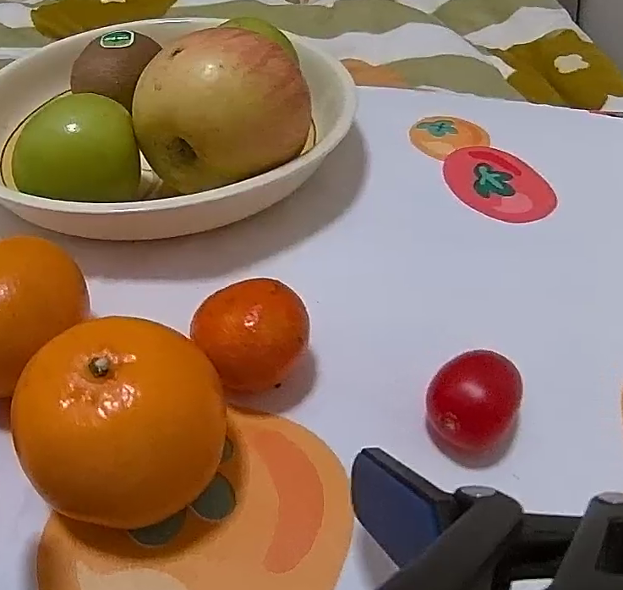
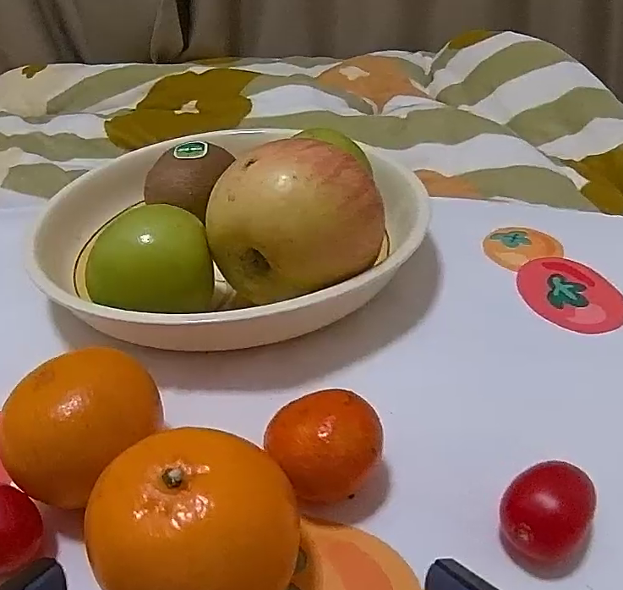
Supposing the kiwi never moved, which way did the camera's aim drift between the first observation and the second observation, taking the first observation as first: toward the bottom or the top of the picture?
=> the top
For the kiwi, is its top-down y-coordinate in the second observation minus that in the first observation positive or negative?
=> positive
